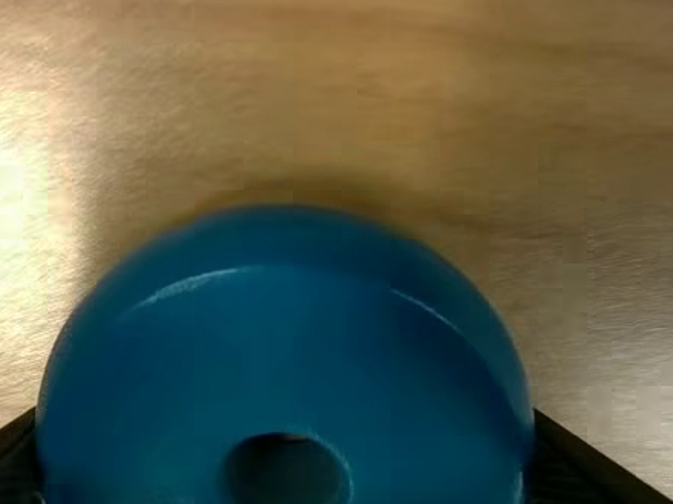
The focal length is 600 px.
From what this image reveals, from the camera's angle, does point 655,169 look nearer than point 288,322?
No

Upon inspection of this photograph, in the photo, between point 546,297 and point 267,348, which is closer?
point 267,348

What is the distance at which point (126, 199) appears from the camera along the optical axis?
3.33 inches

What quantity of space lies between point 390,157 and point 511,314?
3.3 centimetres

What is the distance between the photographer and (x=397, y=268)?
0.069 meters

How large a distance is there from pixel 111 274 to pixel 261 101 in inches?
1.23

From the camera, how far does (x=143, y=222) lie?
0.282ft

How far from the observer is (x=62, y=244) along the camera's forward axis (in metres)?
0.086

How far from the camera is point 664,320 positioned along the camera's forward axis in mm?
101

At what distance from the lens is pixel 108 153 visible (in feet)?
0.268

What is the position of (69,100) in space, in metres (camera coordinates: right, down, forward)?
(-0.037, -0.021, 0.079)

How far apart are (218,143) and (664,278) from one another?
0.238ft

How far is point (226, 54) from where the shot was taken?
0.079m

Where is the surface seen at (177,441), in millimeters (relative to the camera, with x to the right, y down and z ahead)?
(-19, 23, 71)

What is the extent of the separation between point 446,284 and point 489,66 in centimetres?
3.2

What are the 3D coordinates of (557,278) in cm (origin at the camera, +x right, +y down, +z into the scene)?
(3.4, 0.4, 9.6)

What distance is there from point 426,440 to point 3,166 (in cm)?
6.8

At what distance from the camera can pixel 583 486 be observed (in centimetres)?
6.9

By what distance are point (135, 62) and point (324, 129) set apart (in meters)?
0.028

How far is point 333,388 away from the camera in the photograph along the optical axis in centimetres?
7.0
